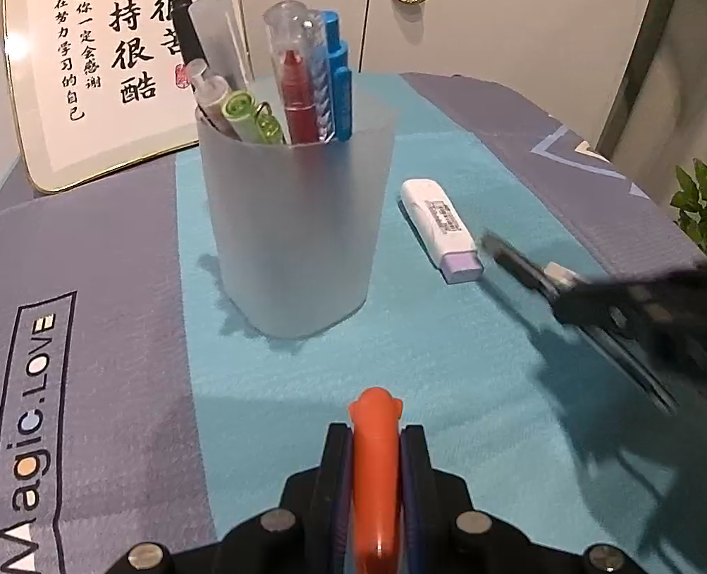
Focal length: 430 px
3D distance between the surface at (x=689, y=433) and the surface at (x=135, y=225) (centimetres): 33
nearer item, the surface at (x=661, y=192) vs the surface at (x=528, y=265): surface at (x=528, y=265)
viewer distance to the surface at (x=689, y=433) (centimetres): 16
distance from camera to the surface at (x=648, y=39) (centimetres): 62
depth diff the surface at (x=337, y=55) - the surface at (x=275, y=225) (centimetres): -4
